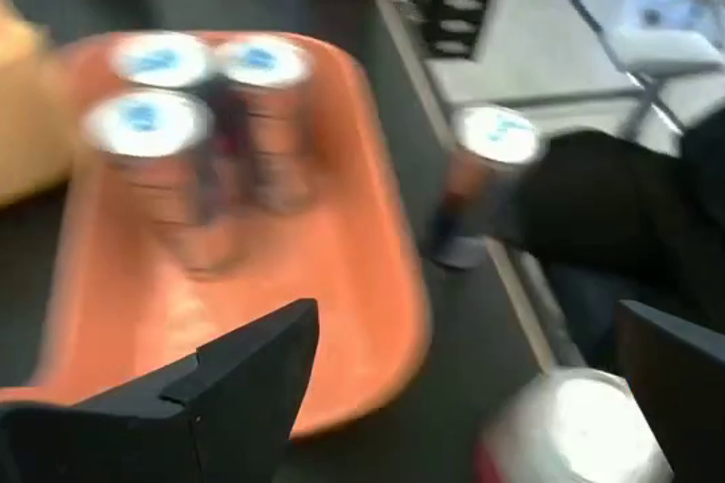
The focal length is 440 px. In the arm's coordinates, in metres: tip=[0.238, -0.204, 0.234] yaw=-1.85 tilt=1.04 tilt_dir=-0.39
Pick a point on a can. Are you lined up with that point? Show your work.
Can: at (148, 126)
Spot straight below the gripper: below the image
Offset right in the image ≈ -0.148 m
Offset up in the image ≈ 0.139 m
Image right, in the arm's axes = (cos(yaw), sin(yaw)) = (cos(-1.85), sin(-1.85)) = (-0.276, -0.961)
Image up, in the arm's axes = (-sin(yaw), cos(yaw)) = (0.961, -0.276)
Move = offset right * image right + offset up * image up = -0.148 * (-0.276, -0.961) + 0.139 * (0.961, -0.276) = (0.174, 0.104) m
Goal = tip + move = (0.238, -0.204) + (0.174, 0.104) = (0.412, -0.100) m
Distance to move = sqrt(0.174^2 + 0.104^2) = 0.203 m
Lined up (within 0.02 m)? 0.203 >= 0.02, so no
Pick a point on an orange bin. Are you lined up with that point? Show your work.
Orange bin: at (133, 314)
Spot straight below the gripper: below the image
Offset right in the image ≈ -0.178 m
Offset up in the image ≈ 0.094 m
Image right, in the arm's axes = (cos(yaw), sin(yaw)) = (cos(-1.85), sin(-1.85)) = (-0.276, -0.961)
Image up, in the arm's axes = (-sin(yaw), cos(yaw)) = (0.961, -0.276)
Move = offset right * image right + offset up * image up = -0.178 * (-0.276, -0.961) + 0.094 * (0.961, -0.276) = (0.139, 0.145) m
Goal = tip + move = (0.238, -0.204) + (0.139, 0.145) = (0.377, -0.059) m
Distance to move = sqrt(0.139^2 + 0.145^2) = 0.201 m
Lined up (within 0.02 m)? 0.201 >= 0.02, so no
